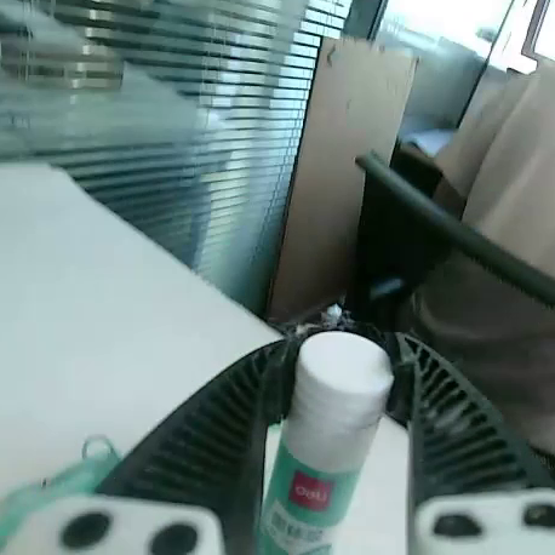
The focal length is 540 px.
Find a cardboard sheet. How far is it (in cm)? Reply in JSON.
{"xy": [341, 179], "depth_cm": 139.8}
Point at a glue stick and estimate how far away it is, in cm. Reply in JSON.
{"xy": [329, 447], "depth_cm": 12.7}
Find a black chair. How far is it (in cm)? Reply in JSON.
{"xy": [504, 278], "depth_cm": 58.4}
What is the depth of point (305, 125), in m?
1.193
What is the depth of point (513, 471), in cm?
8.7
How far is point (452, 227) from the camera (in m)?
0.609
